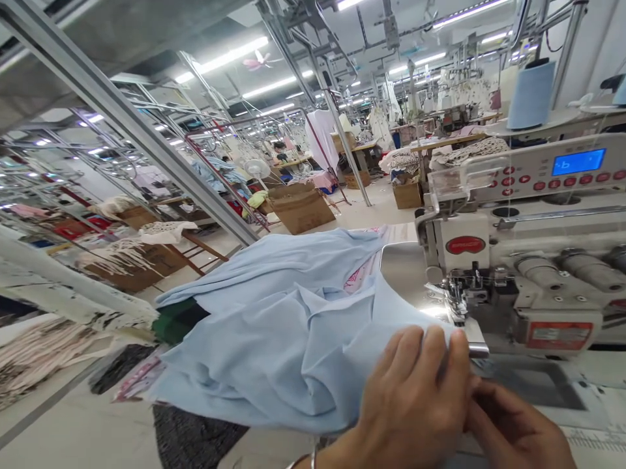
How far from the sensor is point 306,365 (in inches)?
11.13

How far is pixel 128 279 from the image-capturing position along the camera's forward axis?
2.549 m

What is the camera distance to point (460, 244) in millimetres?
162

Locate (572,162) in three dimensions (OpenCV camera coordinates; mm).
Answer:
(249, -94, 144)

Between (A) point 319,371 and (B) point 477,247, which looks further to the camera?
(A) point 319,371

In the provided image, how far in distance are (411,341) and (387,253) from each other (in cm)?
18.6

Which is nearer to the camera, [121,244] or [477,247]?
[477,247]

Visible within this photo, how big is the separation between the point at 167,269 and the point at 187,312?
8.052ft

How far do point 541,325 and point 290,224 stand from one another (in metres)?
2.201

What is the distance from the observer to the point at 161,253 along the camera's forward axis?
2.410 metres

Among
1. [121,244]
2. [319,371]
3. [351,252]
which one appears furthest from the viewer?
[121,244]

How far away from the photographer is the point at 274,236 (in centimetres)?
68.6

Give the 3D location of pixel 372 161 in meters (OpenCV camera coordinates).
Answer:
(1.120, -1.826, 3.677)

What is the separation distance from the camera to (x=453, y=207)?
0.461ft

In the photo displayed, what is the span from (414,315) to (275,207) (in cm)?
204.3

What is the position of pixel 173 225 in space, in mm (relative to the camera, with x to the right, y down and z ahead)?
(-1012, -94, 1843)

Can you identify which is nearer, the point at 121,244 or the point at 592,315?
the point at 592,315

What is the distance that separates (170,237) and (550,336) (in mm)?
2008

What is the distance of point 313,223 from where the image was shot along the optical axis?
90.55 inches

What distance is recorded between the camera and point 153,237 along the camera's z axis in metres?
1.761

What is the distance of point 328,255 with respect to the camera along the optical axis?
0.487 m

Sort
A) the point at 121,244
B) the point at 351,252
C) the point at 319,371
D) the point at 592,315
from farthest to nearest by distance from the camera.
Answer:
the point at 121,244
the point at 351,252
the point at 319,371
the point at 592,315

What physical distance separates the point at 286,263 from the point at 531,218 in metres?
0.442
